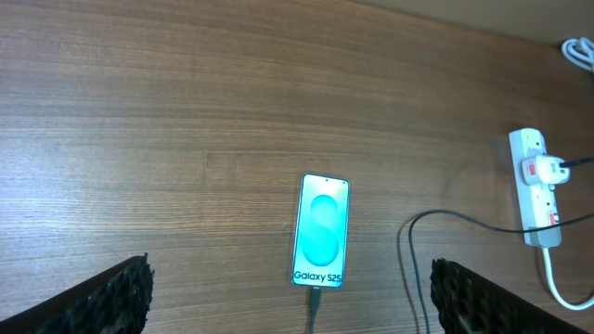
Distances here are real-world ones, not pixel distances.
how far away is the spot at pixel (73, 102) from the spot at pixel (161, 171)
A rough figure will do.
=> 13 cm
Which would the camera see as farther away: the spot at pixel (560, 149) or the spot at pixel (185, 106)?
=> the spot at pixel (560, 149)
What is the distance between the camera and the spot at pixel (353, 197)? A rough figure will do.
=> 44 cm
